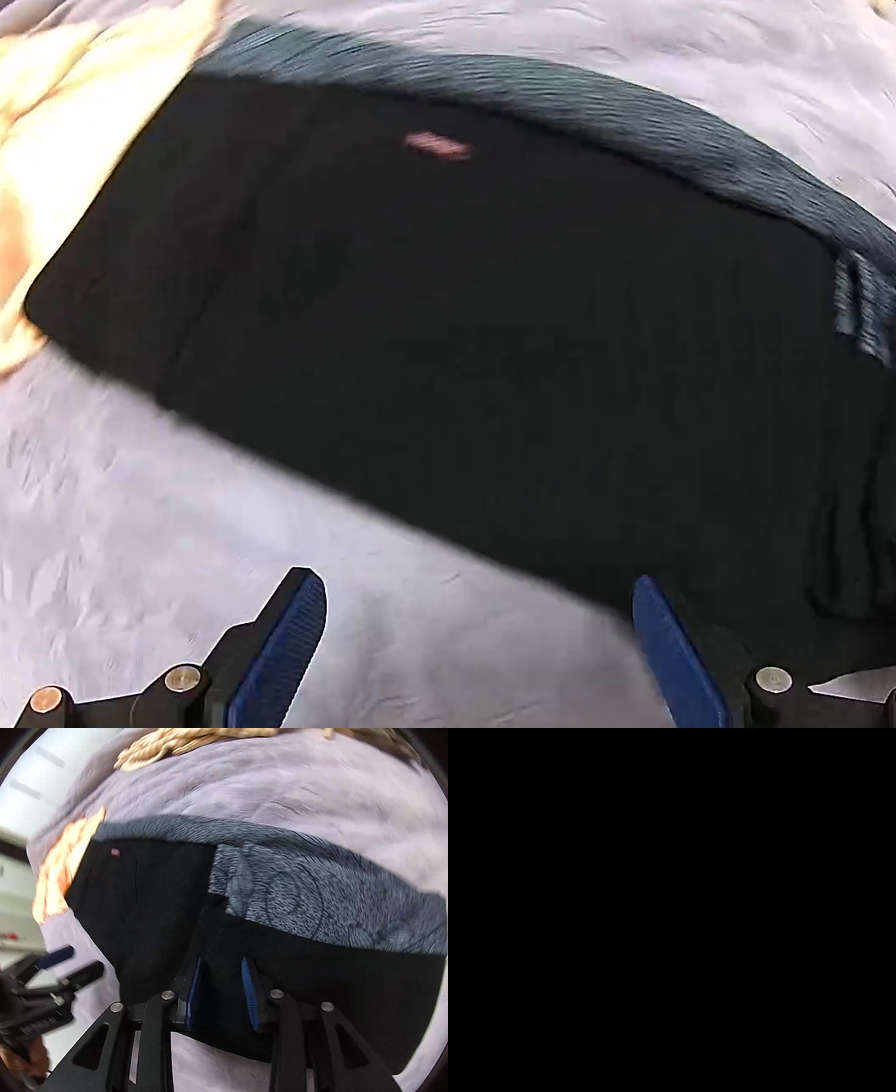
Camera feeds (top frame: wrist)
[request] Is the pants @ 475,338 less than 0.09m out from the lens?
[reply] no
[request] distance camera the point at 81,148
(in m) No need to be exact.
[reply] 0.27m
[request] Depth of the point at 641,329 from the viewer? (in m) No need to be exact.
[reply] 0.19m
